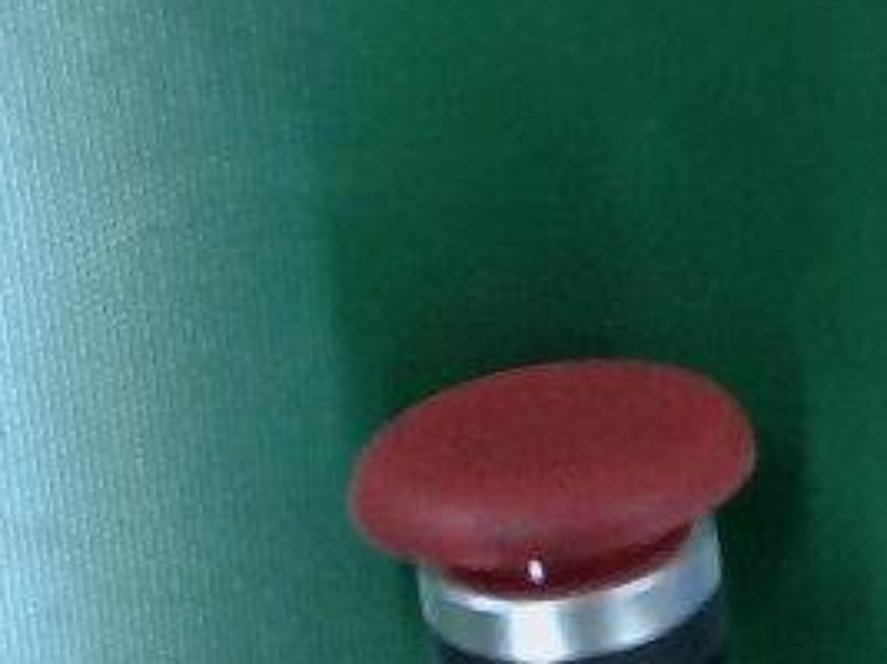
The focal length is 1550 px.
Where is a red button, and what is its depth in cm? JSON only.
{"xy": [539, 479], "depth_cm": 14.4}
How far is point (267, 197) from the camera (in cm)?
16.5
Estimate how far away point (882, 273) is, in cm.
16.9
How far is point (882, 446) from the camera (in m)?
0.172
